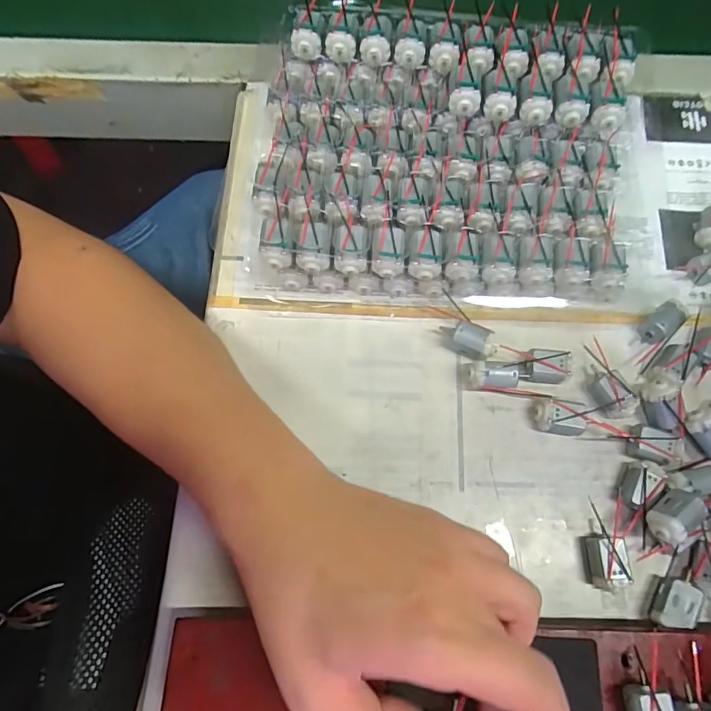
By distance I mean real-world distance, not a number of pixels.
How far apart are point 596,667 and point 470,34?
36.8 cm

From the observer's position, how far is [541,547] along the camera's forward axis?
0.251m

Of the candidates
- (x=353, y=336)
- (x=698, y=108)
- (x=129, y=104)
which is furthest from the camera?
(x=129, y=104)

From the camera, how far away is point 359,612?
0.164 metres

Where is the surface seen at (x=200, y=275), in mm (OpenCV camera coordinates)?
(-140, -72, 438)

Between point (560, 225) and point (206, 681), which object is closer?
point (206, 681)

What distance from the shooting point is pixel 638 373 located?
0.281 meters

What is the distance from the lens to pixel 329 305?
0.990ft

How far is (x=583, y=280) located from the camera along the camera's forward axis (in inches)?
10.81

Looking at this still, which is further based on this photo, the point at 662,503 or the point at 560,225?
the point at 560,225

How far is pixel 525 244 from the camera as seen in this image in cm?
27.4

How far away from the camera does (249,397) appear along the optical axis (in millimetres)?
242

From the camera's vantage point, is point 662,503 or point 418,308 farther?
point 418,308

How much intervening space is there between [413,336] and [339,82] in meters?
0.170

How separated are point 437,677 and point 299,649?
0.051 metres

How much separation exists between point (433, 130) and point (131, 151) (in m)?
0.286

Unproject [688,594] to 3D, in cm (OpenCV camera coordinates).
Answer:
(17.2, 12.4, 22.7)

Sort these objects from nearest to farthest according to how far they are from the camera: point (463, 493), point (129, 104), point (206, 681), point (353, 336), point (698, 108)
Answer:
point (206, 681) < point (463, 493) < point (353, 336) < point (698, 108) < point (129, 104)

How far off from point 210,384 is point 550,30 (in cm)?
30.6

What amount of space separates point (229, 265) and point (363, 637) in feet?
0.767

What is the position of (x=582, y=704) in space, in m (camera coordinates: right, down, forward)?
(0.107, 0.164, 0.207)

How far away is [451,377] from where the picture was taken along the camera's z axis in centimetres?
28.6

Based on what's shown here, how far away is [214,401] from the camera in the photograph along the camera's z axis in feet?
0.747
